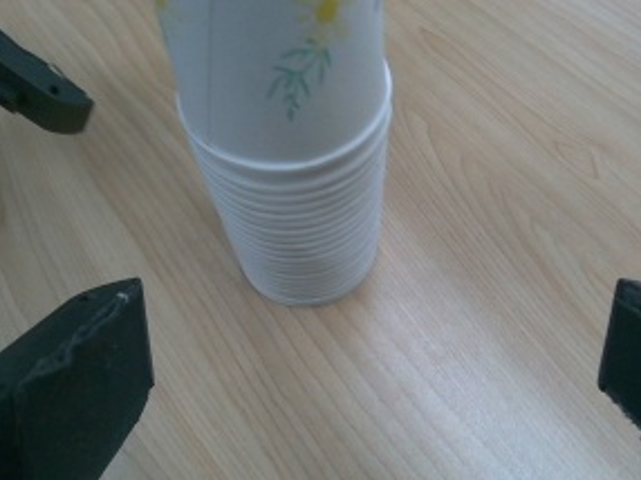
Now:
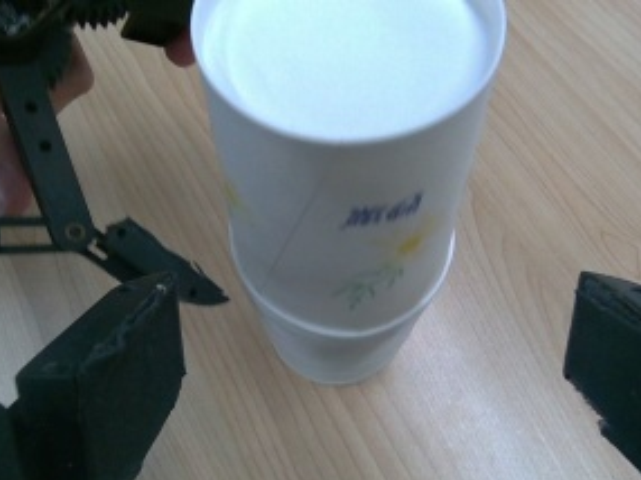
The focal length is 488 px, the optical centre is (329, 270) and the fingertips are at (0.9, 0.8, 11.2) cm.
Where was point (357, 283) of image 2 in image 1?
[287, 71]
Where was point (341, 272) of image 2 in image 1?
[267, 56]
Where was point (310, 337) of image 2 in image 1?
[258, 189]
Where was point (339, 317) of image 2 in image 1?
[281, 141]
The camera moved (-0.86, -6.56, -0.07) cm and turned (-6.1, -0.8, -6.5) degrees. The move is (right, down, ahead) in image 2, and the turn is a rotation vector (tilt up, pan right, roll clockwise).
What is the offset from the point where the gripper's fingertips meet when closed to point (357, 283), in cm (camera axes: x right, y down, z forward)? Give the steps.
Same point in image 1: (287, 71)
Lens distortion: small
With the camera's turn undone = (287, 71) rotated by (6.1, 0.8, 6.5) degrees = (319, 4)
Shift in y = 4 - 283 = -279 px
Pixels from centre = 4 - 270 = -266 px
Depth = (focal length * move down - pixels from centre * move ahead) / shift = (488 * (-6.56) - (-266) * (-0.07)) / (-279) = (-3201.28 - 18.62) / (-279) = -3219.9 / (-279) = 11.5 cm
Right of the camera = (x - centre x) * depth / focal length = (357 - 329) * 11.5 / 488 = 0.7 cm
Down from the camera = (y - centre y) * depth / focal length = (283 - 270) * 11.5 / 488 = 0.3 cm
Offset = (right, down, depth) - fingertips = (0.7, 0.3, 11.5) - (0.9, 0.8, 11.2) = (-0.2, -0.5, 0.3) cm
Between the fingers? yes
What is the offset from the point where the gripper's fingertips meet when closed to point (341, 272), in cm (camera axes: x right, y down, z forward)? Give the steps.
Same point in image 1: (267, 56)
Lens distortion: small
With the camera's turn undone = (267, 56) rotated by (6.1, 0.8, 6.5) degrees = (300, -15)
Shift in y = -15 - 272 = -287 px
Pixels from centre = -15 - 270 = -285 px
Depth = (focal length * move down - pixels from centre * move ahead) / shift = (488 * (-6.56) - (-285) * (-0.07)) / (-287) = (-3201.28 - 19.95) / (-287) = -3221.23 / (-287) = 11.2 cm
Right of the camera = (x - centre x) * depth / focal length = (341 - 329) * 11.2 / 488 = 0.3 cm
Down from the camera = (y - centre y) * depth / focal length = (272 - 270) * 11.2 / 488 = 0.0 cm
Offset = (right, down, depth) - fingertips = (0.3, 0.0, 11.2) - (0.9, 0.8, 11.2) = (-0.6, -0.8, 0.0) cm
Between the fingers? yes
